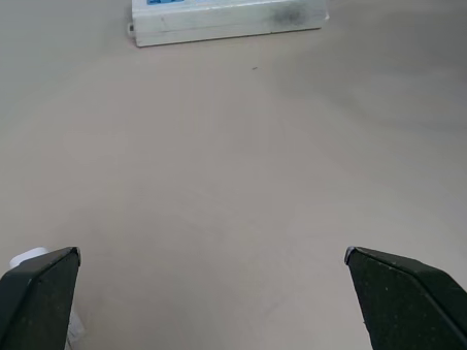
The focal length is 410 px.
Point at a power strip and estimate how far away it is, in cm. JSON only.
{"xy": [176, 11], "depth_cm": 33.3}
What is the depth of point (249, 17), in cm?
33.5
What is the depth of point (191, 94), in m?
0.31
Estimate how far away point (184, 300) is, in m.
0.23
